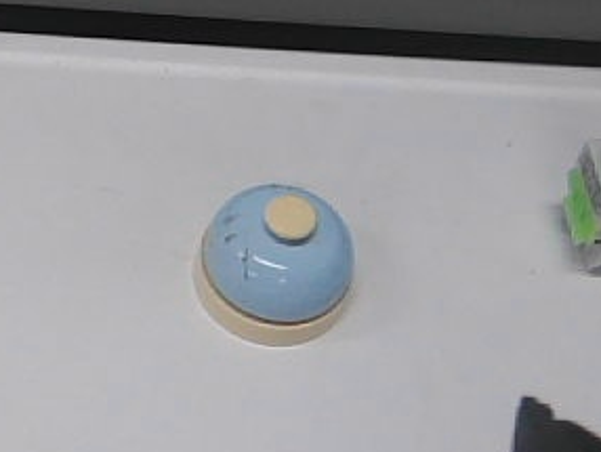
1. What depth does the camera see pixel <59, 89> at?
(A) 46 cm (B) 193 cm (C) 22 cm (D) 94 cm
A
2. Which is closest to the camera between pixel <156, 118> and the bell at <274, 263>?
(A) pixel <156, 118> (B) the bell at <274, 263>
B
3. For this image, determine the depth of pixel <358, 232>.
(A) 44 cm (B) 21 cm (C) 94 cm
A
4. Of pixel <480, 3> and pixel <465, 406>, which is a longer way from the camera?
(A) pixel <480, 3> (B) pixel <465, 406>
A
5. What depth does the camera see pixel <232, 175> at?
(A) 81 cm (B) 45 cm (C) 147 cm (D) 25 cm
B
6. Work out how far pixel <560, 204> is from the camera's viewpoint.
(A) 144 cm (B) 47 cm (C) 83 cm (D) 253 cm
B
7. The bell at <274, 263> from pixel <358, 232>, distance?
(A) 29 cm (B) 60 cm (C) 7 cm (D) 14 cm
C
